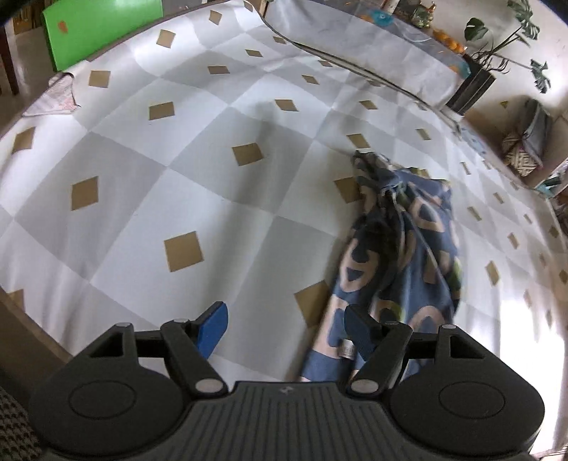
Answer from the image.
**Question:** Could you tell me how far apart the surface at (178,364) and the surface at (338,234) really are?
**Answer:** Approx. 29.8 cm

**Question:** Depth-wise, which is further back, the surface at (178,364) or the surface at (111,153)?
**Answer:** The surface at (111,153)

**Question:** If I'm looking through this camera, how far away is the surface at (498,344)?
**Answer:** Approx. 33.7 cm

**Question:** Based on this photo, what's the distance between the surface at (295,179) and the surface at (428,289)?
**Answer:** Approx. 24.2 cm

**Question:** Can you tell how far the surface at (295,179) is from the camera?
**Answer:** Approx. 38.0 cm

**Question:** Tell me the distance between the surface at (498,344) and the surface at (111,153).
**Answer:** Approx. 71.4 cm

